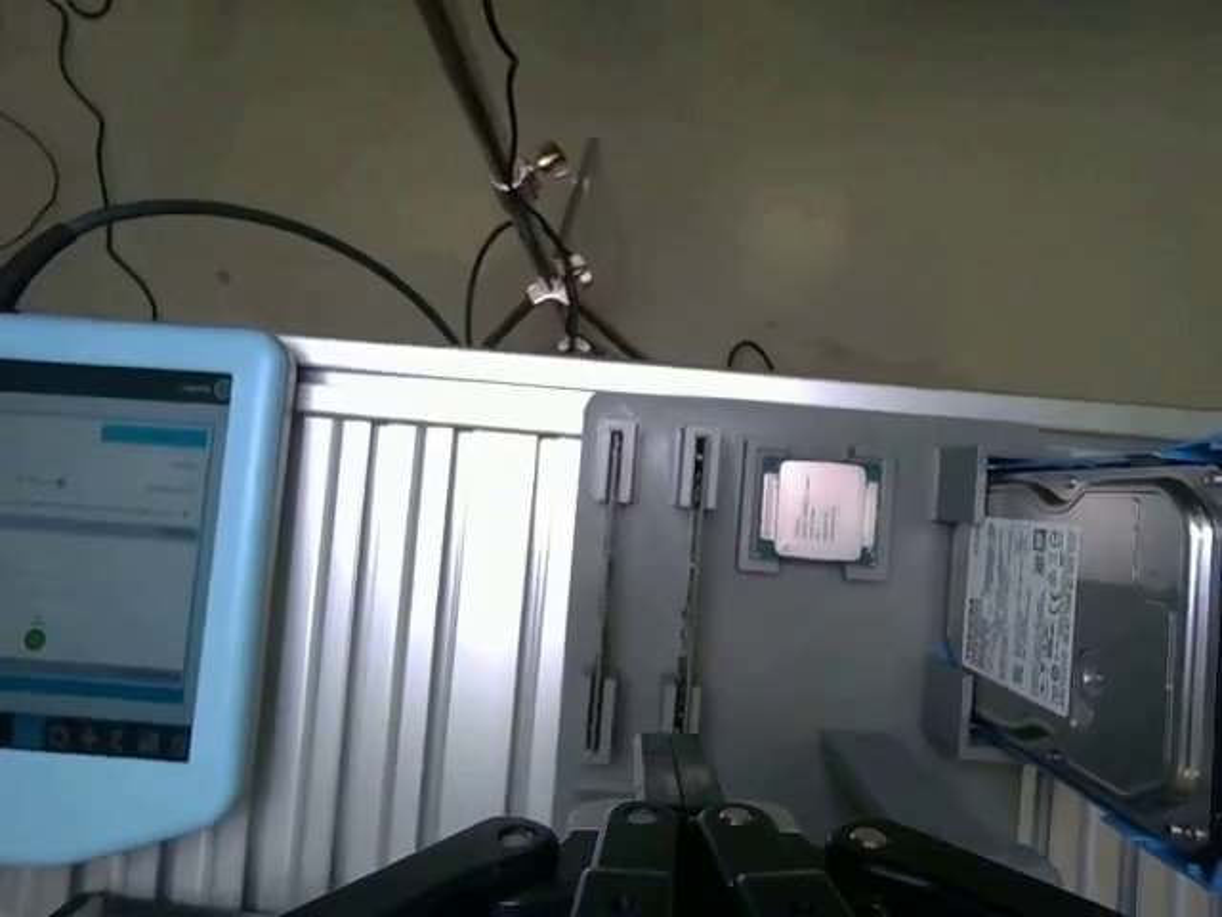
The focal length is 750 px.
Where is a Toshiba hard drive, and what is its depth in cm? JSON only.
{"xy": [1083, 621], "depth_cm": 23.2}
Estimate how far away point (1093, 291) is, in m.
1.180
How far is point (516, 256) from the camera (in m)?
1.187
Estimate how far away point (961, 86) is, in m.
1.201
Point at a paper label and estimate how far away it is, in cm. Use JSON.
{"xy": [1020, 606], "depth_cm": 26.8}
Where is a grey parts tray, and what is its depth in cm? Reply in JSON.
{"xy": [808, 648], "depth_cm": 33.4}
